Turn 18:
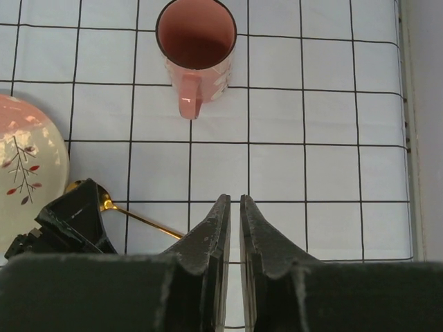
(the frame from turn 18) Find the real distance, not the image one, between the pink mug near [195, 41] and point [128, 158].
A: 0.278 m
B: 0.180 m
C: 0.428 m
B
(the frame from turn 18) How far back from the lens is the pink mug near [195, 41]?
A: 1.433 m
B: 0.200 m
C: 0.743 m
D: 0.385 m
D
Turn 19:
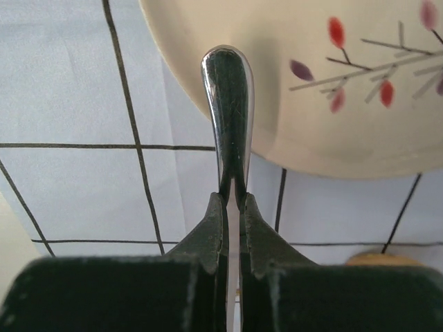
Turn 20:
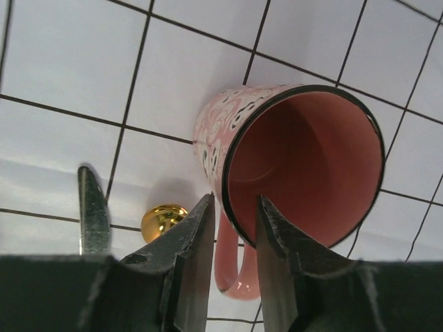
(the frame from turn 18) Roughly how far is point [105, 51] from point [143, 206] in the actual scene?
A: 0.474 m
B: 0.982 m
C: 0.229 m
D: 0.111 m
C
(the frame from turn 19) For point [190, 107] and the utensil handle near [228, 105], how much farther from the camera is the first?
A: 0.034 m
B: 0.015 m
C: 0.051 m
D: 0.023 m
A
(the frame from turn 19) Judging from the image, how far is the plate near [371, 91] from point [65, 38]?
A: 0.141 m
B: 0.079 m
A
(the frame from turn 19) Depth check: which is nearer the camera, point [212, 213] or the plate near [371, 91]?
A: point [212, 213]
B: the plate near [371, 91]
A
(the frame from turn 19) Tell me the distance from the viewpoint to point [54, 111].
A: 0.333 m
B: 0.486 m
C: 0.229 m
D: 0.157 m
D
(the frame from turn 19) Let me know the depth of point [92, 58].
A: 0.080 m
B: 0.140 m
B
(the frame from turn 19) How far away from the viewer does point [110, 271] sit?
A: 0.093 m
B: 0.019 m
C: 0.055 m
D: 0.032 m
D
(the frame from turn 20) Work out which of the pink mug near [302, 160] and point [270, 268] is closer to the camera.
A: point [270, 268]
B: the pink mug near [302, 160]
A
